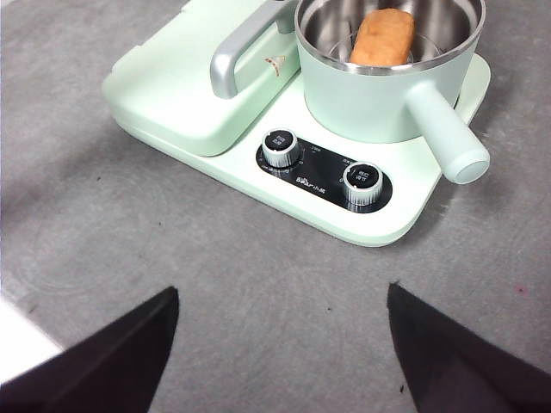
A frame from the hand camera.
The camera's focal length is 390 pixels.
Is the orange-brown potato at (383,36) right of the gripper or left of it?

The orange-brown potato at (383,36)? right.

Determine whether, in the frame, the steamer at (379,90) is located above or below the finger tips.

The steamer at (379,90) appears above the finger tips in the frame.

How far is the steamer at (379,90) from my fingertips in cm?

About 23.5 centimeters from the steamer at (379,90).

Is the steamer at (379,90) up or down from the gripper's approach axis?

Go up.

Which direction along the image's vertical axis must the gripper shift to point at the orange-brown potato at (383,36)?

Up, in its own frame.

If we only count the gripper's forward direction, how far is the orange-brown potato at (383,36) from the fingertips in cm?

The orange-brown potato at (383,36) is 24.2 centimeters ahead.

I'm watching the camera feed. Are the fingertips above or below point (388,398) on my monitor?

In the photo, the fingertips are above point (388,398).

